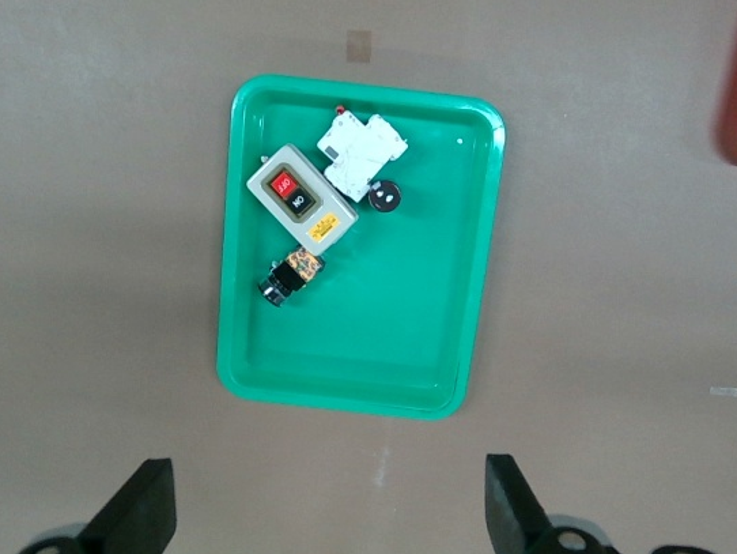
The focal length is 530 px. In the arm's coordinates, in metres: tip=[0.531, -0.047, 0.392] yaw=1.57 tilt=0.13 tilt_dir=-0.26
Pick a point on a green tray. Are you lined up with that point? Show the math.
Green tray: pixel (375, 339)
Going straight down, the gripper lands at: (369, 244)
Offset right in the image ≈ 0.006 m
Offset up in the image ≈ -0.104 m
Image right, in the arm's axes = (cos(yaw), sin(yaw)) = (cos(1.57), sin(1.57)) = (0.001, 1.000)
Image up, in the arm's axes = (-sin(yaw), cos(yaw)) = (-1.000, 0.001)
Move = offset right · image right + offset up · image up = 0.006 · (0.001, 1.000) + (-0.104) · (-1.000, 0.001) = (0.104, 0.006) m
Target = tip + move = (0.531, -0.047) + (0.104, 0.006) = (0.635, -0.041) m
Distance to move = √(0.104² + 0.006²) = 0.104 m
Lined up (within 0.02 m)? 0.104 ≥ 0.02, so no
